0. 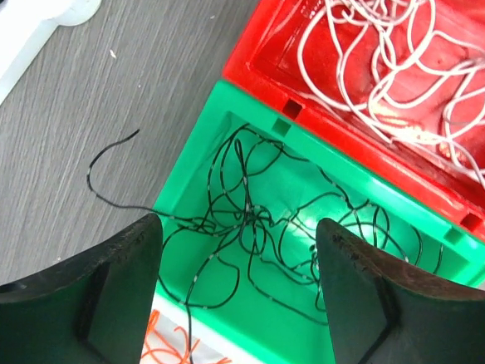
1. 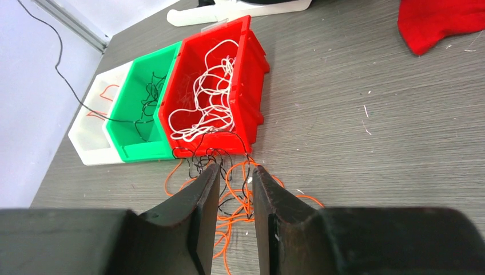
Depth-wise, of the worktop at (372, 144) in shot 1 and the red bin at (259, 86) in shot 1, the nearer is the worktop.
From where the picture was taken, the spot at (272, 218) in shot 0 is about 25.2 centimetres away.
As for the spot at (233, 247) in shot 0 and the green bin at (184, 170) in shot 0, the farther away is the spot at (233, 247) in shot 0.
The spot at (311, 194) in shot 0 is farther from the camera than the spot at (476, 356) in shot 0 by 18.9 centimetres.
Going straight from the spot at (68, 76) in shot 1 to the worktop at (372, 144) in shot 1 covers 87.5 centimetres.
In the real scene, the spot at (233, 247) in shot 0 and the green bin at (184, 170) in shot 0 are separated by 9.8 centimetres, point to point.
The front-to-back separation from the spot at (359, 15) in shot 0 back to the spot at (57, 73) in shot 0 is 6.1 centimetres.
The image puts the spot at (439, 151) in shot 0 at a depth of 20.9 centimetres.
